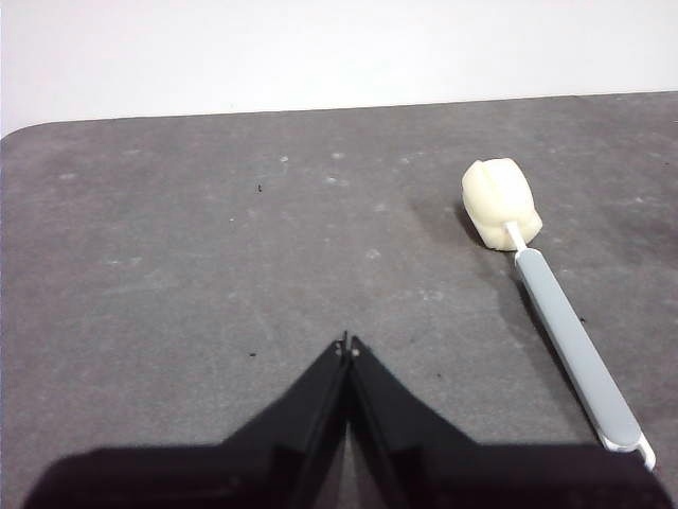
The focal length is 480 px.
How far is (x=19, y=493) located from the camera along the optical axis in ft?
0.737

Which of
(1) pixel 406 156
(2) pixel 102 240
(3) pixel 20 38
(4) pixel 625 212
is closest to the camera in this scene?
(2) pixel 102 240

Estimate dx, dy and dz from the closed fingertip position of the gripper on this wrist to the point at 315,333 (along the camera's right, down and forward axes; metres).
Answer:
(-0.021, 0.025, 0.182)

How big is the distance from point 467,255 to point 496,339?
102 millimetres

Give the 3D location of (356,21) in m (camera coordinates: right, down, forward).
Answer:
(0.013, -0.326, 0.675)

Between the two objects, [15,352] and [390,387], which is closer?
[390,387]

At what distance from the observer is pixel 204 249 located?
15.99 inches

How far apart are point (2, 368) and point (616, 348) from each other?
377mm

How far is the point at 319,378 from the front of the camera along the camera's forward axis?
0.104m

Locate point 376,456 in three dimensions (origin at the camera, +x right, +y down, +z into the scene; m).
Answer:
(0.005, 0.035, 0.085)

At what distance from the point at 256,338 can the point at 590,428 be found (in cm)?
19.8

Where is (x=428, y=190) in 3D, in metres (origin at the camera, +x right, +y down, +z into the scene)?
(0.085, -0.068, 0.502)

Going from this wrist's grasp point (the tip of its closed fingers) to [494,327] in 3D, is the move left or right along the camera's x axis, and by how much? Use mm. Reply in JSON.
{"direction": "right", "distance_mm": 97}

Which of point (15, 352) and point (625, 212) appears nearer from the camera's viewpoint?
point (15, 352)

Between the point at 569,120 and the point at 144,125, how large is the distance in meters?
0.605

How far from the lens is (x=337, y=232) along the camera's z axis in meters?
0.429

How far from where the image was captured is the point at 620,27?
2.375 ft

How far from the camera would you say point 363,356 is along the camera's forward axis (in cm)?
11.5

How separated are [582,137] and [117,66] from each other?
63.4 cm

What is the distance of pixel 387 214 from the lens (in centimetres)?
45.6

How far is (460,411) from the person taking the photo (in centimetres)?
26.1

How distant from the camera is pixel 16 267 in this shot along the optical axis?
1.265 feet

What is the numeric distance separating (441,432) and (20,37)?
0.776 meters

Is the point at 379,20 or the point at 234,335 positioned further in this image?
the point at 379,20

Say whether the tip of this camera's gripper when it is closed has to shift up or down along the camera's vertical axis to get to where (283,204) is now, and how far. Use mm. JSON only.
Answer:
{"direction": "up", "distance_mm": 78}

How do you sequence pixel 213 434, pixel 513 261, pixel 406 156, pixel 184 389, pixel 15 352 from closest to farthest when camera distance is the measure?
pixel 213 434 < pixel 184 389 < pixel 15 352 < pixel 513 261 < pixel 406 156

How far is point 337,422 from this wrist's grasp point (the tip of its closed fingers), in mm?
26
